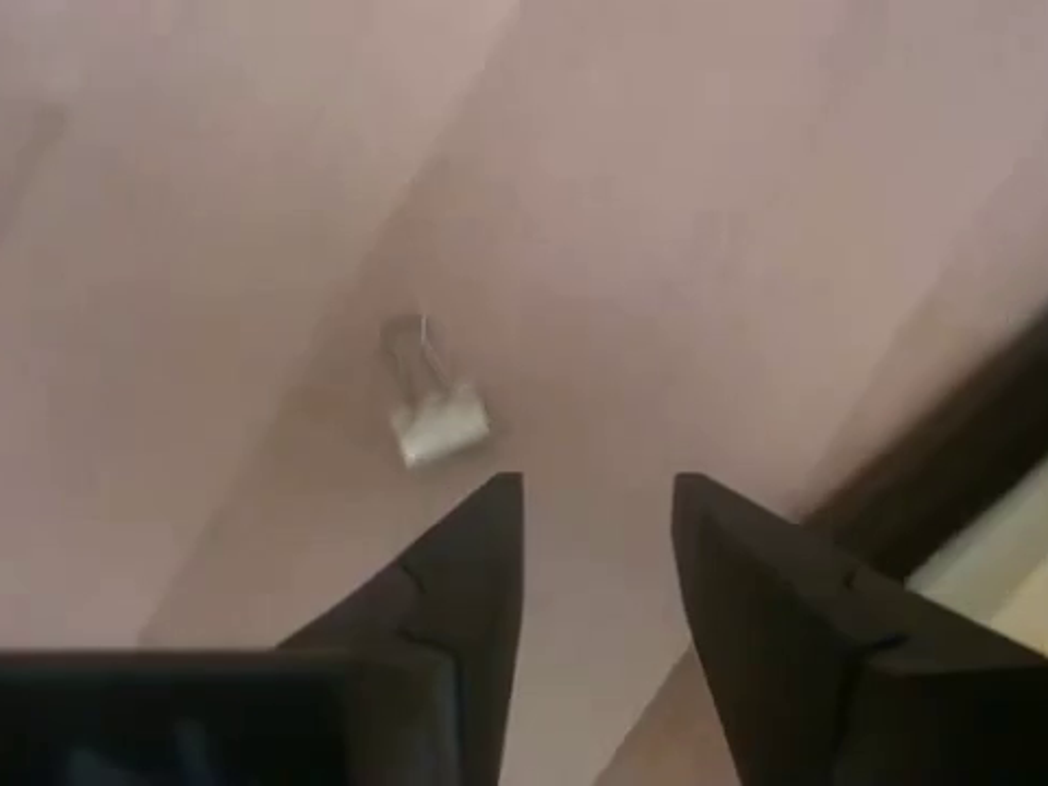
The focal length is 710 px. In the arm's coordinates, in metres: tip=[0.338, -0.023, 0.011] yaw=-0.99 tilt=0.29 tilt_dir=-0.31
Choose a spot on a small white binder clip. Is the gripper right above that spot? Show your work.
Small white binder clip: pixel (437, 415)
Spot straight below the gripper: (549, 469)
Offset right in the picture ~ -0.021 m
Offset up in the picture ~ 0.011 m
Picture right, in the arm's axes = (cos(yaw), sin(yaw)) = (cos(-0.99), sin(-0.99)) = (0.549, -0.836)
Picture up, in the arm's axes = (-sin(yaw), cos(yaw)) = (0.836, 0.549)
Move = offset right * picture right + offset up * picture up = -0.021 * (0.549, -0.836) + 0.011 * (0.836, 0.549) = (-0.002, 0.024) m
Goal = tip + move = (0.338, -0.023) + (-0.002, 0.024) = (0.336, 0.001) m
Distance to move = sqrt((-0.002)**2 + 0.024**2) = 0.024 m
Lined up (within 0.02 m)? 0.024 >= 0.02, so no
